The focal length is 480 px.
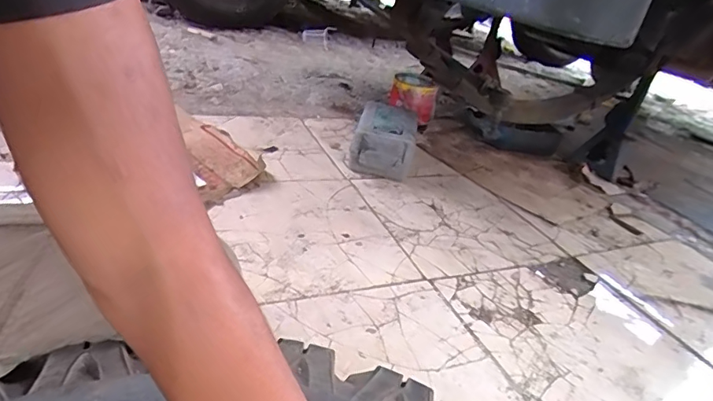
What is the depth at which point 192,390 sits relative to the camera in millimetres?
238

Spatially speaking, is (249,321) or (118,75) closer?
(118,75)

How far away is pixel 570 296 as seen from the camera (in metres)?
0.923

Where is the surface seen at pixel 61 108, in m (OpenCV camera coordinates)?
(-0.128, -0.040, 0.208)

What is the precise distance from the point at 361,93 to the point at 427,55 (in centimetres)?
76.3

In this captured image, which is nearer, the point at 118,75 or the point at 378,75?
the point at 118,75

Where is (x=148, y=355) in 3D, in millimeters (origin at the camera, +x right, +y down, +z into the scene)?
(-108, 80, 247)

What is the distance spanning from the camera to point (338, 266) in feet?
2.939

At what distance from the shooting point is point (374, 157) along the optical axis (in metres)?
1.186

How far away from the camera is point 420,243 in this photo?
39.70 inches

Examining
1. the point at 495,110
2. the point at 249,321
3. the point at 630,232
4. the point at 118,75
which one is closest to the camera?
the point at 118,75

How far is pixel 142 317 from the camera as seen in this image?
0.776 feet

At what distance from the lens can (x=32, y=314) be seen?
14.74 inches

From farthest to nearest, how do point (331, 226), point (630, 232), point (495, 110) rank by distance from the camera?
1. point (630, 232)
2. point (331, 226)
3. point (495, 110)

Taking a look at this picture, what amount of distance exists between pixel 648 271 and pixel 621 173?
0.449 m

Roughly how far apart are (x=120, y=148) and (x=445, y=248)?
2.813ft

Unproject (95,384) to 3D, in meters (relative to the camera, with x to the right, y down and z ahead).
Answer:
(-0.210, 0.148, 0.383)

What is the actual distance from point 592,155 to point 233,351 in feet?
4.577

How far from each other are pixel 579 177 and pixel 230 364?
1.296 meters

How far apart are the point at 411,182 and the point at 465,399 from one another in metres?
0.617

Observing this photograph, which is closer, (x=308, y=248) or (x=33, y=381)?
(x=33, y=381)

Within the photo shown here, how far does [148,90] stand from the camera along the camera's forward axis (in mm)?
230

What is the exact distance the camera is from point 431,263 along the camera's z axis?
952 millimetres
